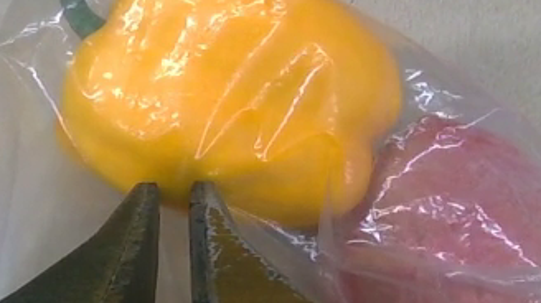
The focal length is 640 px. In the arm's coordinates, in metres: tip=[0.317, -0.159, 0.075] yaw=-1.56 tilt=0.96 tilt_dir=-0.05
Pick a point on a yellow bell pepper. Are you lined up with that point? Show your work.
Yellow bell pepper: at (225, 73)
Spot straight below the gripper: (166, 188)
Error right in the image ≈ 0.011 m
Error up in the image ≈ 0.027 m
Image right, in the arm's axes = (cos(yaw), sin(yaw)) = (cos(-1.56), sin(-1.56)) = (0.011, -1.000)
Image up, in the arm's axes = (-sin(yaw), cos(yaw)) = (1.000, 0.011)
Move = error right * image right + error up * image up = 0.011 * (0.011, -1.000) + 0.027 * (1.000, 0.011) = (0.027, -0.011) m
New position = tip + move = (0.317, -0.159) + (0.027, -0.011) = (0.344, -0.170) m
Distance to move = sqrt(0.027^2 + (-0.011)^2) = 0.029 m
Lined up (within 0.02 m)? 0.029 >= 0.02, so no
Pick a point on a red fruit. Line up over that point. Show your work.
Red fruit: at (459, 209)
Spot straight below the gripper: (166, 188)
Error right in the image ≈ 0.094 m
Error up in the image ≈ -0.008 m
Image right, in the arm's axes = (cos(yaw), sin(yaw)) = (cos(-1.56), sin(-1.56)) = (0.011, -1.000)
Image up, in the arm's axes = (-sin(yaw), cos(yaw)) = (1.000, 0.011)
Move = error right * image right + error up * image up = 0.094 * (0.011, -1.000) + (-0.008) * (1.000, 0.011) = (-0.007, -0.094) m
New position = tip + move = (0.317, -0.159) + (-0.007, -0.094) = (0.310, -0.253) m
Distance to move = sqrt((-0.007)^2 + (-0.094)^2) = 0.094 m
Lined up already (within 0.02 m)? 0.094 >= 0.02, so no
